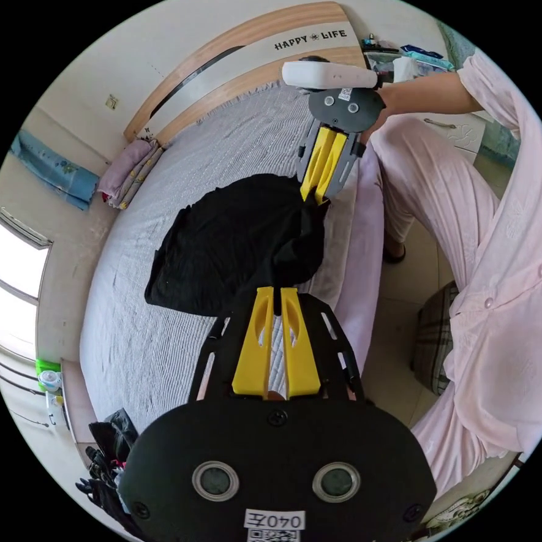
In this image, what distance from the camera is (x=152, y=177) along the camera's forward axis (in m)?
1.17

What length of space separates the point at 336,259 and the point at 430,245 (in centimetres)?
80.2

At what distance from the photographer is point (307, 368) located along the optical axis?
0.07 m

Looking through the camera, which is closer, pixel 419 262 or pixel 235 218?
pixel 235 218

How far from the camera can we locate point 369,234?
26.7cm

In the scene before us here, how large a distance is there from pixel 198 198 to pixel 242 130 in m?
0.41

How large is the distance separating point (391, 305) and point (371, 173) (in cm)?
60.3

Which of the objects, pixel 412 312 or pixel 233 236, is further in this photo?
pixel 412 312

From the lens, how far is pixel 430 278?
59.5 cm

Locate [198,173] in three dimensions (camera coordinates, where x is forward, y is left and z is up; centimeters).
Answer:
(65.3, 31.9, 42.8)

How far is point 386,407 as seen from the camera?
0.50 metres

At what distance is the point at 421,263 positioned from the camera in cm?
63.6

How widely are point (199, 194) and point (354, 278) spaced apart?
57.6cm

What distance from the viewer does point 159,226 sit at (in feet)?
2.12

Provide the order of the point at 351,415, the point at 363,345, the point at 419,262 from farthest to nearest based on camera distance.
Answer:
the point at 419,262, the point at 363,345, the point at 351,415

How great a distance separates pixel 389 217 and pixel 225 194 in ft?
1.73

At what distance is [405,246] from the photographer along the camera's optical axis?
2.283 ft

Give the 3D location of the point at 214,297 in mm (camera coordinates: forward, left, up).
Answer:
(327, 111, -51)

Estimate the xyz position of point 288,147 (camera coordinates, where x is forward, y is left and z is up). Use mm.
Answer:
(429, -44, 359)

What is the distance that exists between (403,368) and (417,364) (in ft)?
0.49

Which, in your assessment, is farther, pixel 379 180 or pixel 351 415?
pixel 379 180

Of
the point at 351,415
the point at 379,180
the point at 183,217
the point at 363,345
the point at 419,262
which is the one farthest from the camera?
the point at 419,262

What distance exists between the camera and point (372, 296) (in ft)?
0.79
